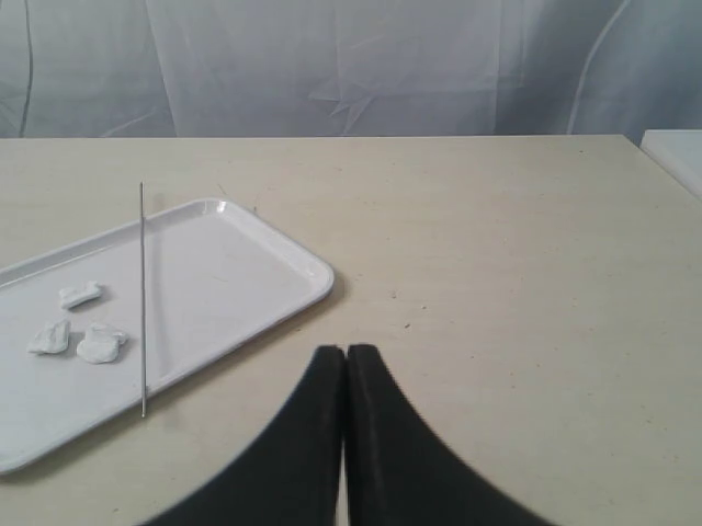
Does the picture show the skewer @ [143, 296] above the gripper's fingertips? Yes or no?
Yes.
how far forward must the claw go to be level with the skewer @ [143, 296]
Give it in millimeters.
271 millimeters.
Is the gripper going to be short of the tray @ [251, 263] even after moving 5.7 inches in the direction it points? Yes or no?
Yes.
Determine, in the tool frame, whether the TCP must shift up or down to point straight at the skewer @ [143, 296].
Down.
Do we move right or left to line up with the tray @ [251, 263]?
Left.
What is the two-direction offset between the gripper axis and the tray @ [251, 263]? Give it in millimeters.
Left by 77 millimeters, then down by 102 millimeters.
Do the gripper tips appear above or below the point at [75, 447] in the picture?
Above.
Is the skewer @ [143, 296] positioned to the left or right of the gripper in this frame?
Left.
